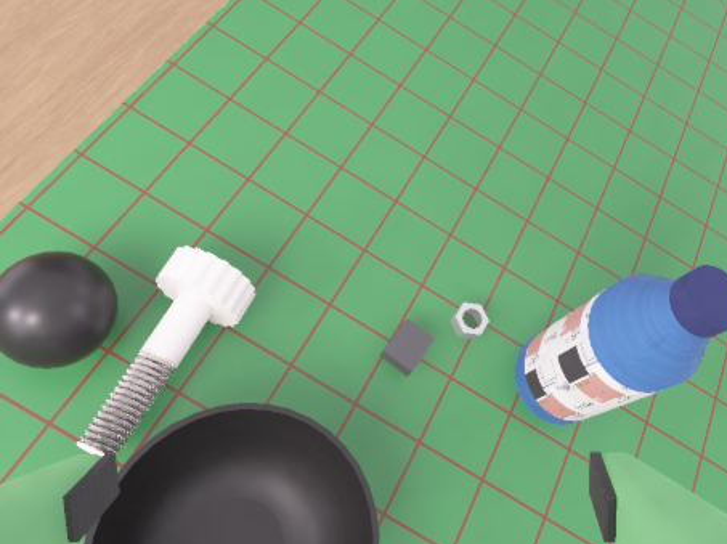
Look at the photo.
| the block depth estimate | 0.40m |
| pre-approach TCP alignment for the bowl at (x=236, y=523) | left: 0.09m, down: 0.15m |
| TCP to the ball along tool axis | 0.19m |
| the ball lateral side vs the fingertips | left |
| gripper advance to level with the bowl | 0.20m |
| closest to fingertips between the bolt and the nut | the bolt |
